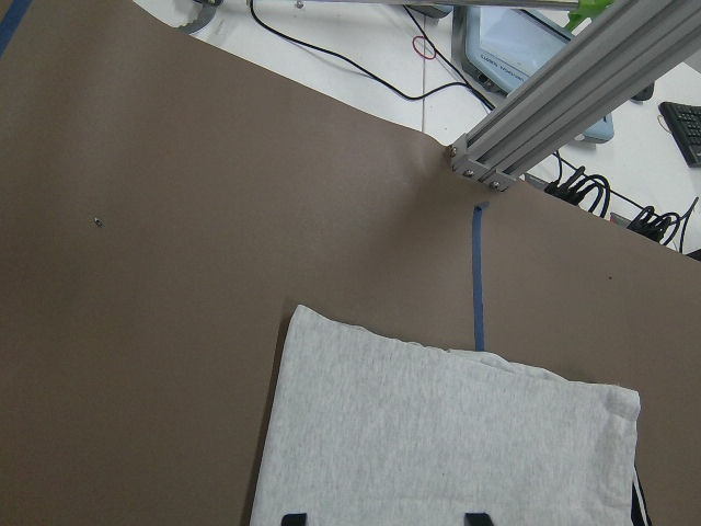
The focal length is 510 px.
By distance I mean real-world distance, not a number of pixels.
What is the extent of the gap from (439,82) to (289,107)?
36.3cm

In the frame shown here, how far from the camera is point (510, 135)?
0.448m

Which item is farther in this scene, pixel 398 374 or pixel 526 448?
pixel 526 448

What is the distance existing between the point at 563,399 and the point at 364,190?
0.836 ft

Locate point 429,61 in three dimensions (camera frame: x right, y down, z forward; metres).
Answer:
(0.113, -0.293, 0.733)

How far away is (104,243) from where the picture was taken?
320 millimetres

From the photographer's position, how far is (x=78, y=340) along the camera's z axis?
0.293 meters

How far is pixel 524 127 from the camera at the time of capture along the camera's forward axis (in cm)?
43.7

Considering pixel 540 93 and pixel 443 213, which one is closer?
pixel 540 93

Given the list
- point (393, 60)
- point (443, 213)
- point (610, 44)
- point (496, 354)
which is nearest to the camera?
point (610, 44)

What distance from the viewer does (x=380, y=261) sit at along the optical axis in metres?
0.417

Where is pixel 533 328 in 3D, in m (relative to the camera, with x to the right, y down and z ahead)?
(0.169, 0.058, 0.471)

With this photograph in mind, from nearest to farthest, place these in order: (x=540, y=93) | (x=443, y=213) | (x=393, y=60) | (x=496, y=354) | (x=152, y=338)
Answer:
(x=152, y=338), (x=540, y=93), (x=496, y=354), (x=443, y=213), (x=393, y=60)

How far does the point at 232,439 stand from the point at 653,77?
39.0cm

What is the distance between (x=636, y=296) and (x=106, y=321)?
534mm

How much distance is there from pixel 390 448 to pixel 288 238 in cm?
16.9

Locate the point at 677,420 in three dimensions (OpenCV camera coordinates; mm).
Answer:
(333, 158, 518)

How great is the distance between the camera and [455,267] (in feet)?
1.486

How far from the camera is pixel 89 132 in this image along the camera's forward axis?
0.343m

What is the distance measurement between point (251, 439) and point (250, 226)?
0.149 metres

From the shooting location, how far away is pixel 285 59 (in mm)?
603

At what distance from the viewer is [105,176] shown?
33.7cm

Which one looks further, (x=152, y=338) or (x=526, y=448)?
(x=526, y=448)
